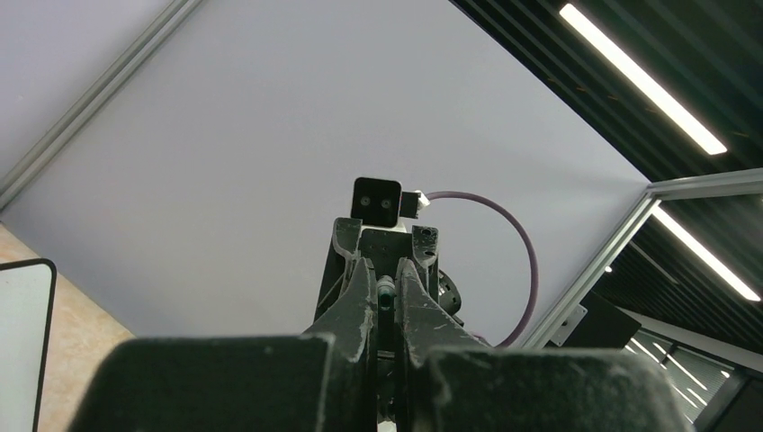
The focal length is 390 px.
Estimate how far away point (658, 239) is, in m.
3.354
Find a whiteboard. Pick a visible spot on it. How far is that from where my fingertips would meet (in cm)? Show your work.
Where the fingertips would meet: pixel (387, 266), depth ~ 14.9 cm
Whiteboard: pixel (295, 96), depth ~ 81.8 cm
Forward = object depth - fingertip depth = 81.8 - 14.9 = 66.9 cm
Right of the fingertips ~ -19.5 cm
Down from the fingertips ~ -27.1 cm
Distance = sqrt(forward**2 + right**2 + down**2) = sqrt(66.9**2 + (-19.5)**2 + (-27.1)**2) = 74.8 cm
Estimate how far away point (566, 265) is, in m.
0.853
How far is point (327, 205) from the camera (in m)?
0.818
